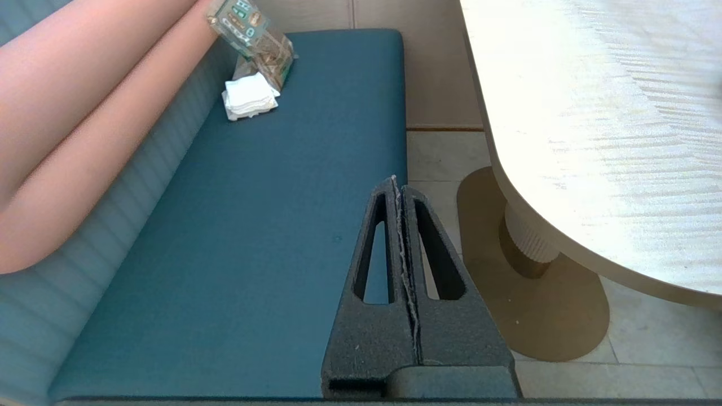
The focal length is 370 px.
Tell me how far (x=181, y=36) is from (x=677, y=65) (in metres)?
0.938

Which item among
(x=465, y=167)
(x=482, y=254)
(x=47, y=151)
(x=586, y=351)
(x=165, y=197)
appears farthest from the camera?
(x=465, y=167)

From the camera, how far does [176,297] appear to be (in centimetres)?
67.4

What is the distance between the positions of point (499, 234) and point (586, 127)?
949 mm

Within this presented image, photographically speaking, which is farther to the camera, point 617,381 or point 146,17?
point 617,381

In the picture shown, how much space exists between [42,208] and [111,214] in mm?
211

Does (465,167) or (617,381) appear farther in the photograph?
(465,167)

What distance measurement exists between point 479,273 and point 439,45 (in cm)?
92.5

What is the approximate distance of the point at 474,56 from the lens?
0.533 meters

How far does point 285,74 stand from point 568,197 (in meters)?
1.007

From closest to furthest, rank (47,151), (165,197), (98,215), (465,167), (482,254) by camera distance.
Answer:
(47,151), (98,215), (165,197), (482,254), (465,167)

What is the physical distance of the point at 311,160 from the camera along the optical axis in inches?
35.44

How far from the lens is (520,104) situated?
1.469 feet

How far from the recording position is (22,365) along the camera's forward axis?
0.579 meters

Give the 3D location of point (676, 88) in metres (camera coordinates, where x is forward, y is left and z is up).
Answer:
(0.454, -0.392, 0.144)

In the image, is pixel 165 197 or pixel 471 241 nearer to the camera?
pixel 165 197

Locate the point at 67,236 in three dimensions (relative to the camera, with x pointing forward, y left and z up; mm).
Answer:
(573, 464, -50)

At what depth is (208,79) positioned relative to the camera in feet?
3.512

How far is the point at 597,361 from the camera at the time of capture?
102.5 cm

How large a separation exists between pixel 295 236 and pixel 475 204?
2.877 ft

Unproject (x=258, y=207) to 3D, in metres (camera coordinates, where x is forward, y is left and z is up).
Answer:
(0.809, 0.227, -0.004)

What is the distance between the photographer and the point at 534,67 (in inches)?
19.87

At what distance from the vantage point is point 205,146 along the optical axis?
3.165 ft
